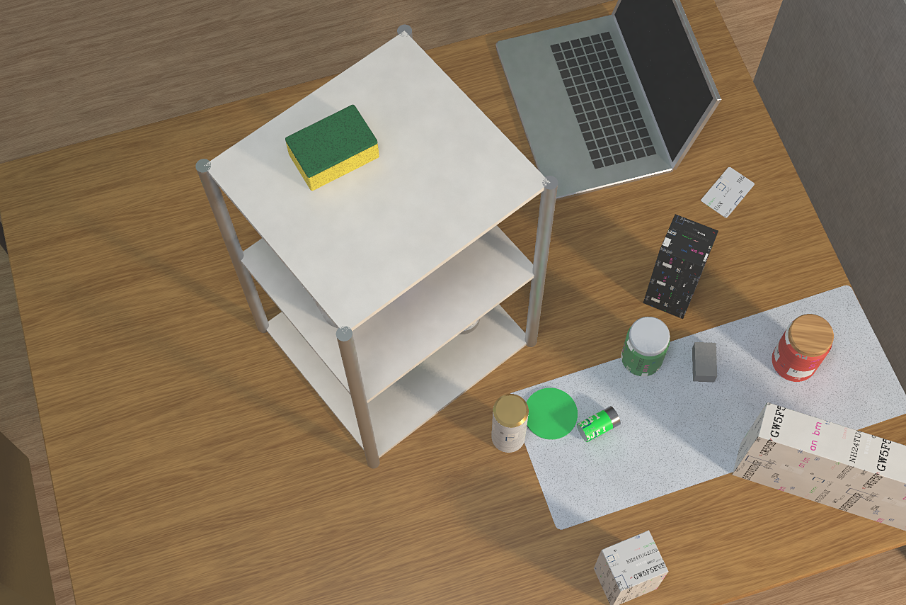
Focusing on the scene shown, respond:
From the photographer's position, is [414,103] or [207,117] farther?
[207,117]

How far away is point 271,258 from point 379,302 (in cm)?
36.5

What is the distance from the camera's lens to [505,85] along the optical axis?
7.548 feet

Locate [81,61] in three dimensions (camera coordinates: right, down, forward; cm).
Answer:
(-92.0, -59.7, 320.0)

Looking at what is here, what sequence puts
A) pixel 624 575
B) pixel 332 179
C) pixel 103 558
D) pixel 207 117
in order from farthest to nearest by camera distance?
pixel 207 117, pixel 103 558, pixel 624 575, pixel 332 179

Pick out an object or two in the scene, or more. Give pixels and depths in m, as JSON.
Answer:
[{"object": "coaster", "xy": [551, 414], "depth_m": 2.048}, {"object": "block", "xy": [704, 362], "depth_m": 2.056}]

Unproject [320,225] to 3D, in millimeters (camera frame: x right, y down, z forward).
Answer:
(-164, -95, 1595)

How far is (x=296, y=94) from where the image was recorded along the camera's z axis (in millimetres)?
2297

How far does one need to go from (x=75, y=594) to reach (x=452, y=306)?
723mm

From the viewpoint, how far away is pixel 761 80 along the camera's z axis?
9.170ft

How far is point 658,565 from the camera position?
5.998 feet

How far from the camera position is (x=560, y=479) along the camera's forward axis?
6.591 ft

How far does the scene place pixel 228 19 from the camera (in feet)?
10.651

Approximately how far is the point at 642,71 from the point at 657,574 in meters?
0.905

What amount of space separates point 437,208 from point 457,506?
58.3 centimetres

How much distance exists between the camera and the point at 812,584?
266.7 cm

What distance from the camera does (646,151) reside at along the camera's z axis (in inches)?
87.75

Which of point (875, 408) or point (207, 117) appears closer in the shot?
point (875, 408)
